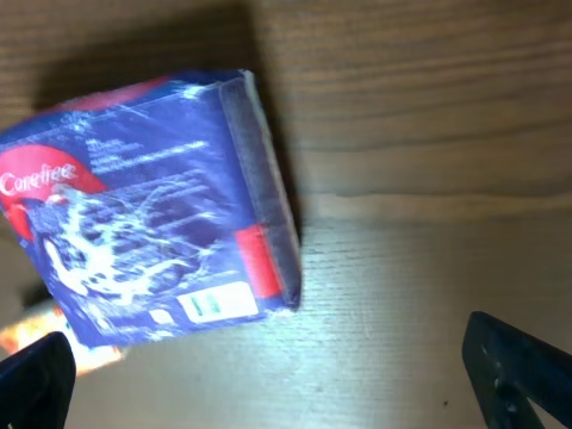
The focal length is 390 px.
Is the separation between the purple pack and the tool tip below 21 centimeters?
yes

